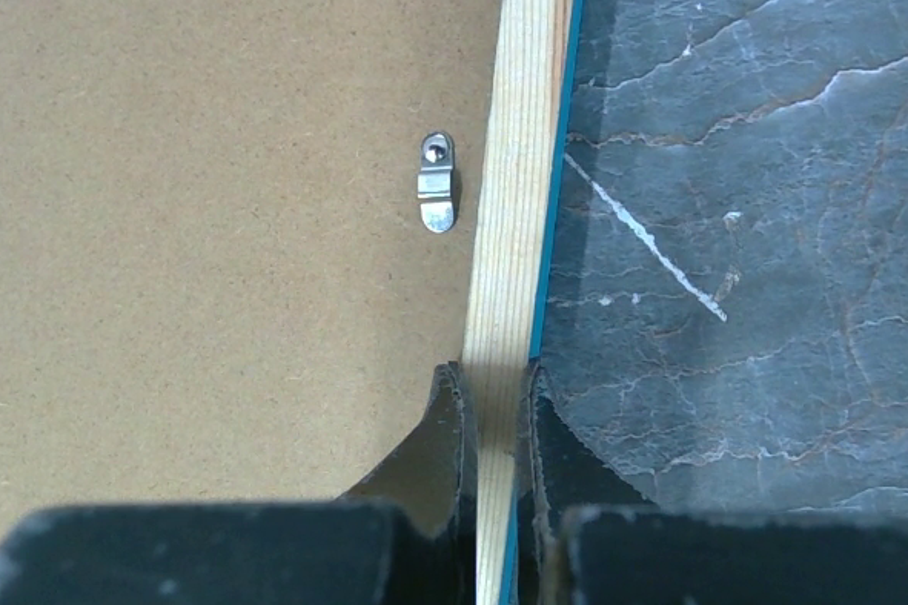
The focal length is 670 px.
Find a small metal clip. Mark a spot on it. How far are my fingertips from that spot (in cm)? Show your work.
Where the fingertips would meet: pixel (501, 381), depth ≈ 15.0 cm
Small metal clip: pixel (437, 180), depth ≈ 15.5 cm
Forward = object depth − fingertip depth = 15.5 − 15.0 = 0.5 cm
Right of the fingertips ≈ -1.5 cm
Down from the fingertips ≈ -4.6 cm
Total distance = √(forward² + right² + down²) = √(0.5² + (-1.5)² + (-4.6)²) = 4.9 cm
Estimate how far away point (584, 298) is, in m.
0.16
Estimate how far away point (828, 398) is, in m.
0.15
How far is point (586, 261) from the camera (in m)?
0.16
